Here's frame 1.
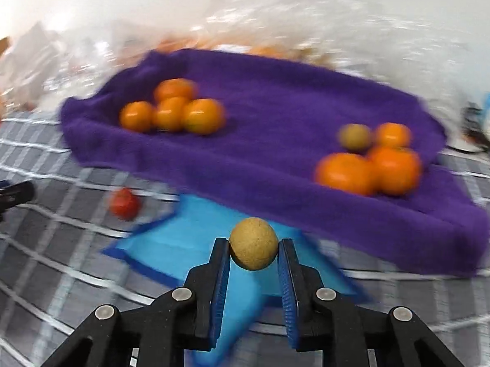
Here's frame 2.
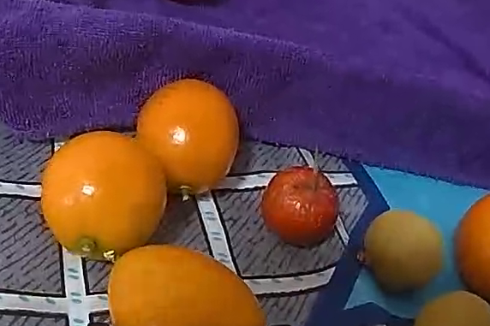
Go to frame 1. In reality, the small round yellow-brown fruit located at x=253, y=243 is 2.2 cm wide.
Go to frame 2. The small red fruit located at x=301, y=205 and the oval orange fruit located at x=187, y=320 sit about 5.8 cm from each other.
